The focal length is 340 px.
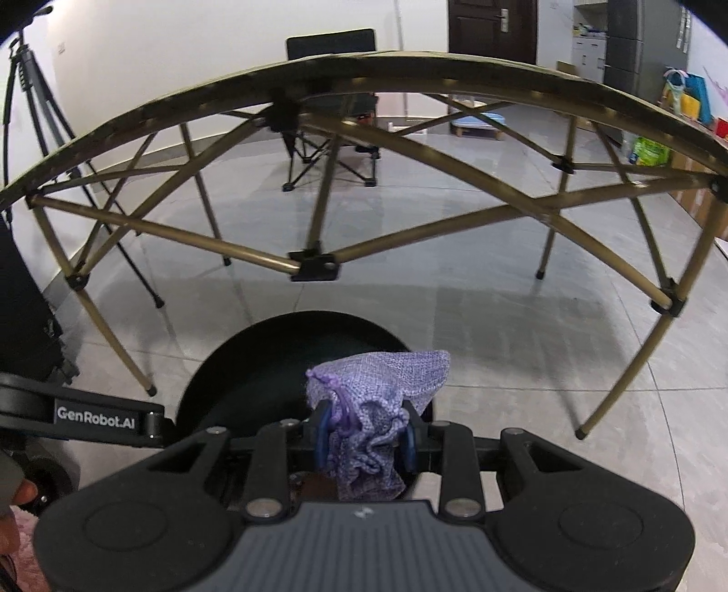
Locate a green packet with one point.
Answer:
(650, 150)

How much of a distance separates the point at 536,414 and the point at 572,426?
0.075 m

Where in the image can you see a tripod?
(32, 105)

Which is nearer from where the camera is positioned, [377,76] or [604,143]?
[377,76]

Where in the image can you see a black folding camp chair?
(331, 114)

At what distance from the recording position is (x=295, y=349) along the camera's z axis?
357 millimetres

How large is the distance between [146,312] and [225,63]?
1598 millimetres

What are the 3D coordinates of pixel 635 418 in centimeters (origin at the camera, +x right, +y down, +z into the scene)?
(52.3, 17.3, 48.7)

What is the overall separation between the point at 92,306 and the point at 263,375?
34.9cm

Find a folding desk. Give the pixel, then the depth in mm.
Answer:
(318, 264), 312 mm

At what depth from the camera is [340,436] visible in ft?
0.418

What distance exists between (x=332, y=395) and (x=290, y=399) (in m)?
0.280

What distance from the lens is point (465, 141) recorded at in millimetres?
1561

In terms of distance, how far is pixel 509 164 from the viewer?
4.374 ft

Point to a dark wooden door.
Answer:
(492, 27)

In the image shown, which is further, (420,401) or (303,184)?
(303,184)

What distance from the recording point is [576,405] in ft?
1.730

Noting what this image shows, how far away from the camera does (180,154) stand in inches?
72.02

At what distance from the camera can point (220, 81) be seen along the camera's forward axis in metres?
0.140

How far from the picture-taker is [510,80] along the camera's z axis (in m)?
0.124

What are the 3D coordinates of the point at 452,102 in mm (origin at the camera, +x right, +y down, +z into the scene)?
(153, -406, 493)

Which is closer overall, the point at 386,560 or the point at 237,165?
the point at 386,560

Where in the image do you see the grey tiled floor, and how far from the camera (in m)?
[478,318], 0.686 m
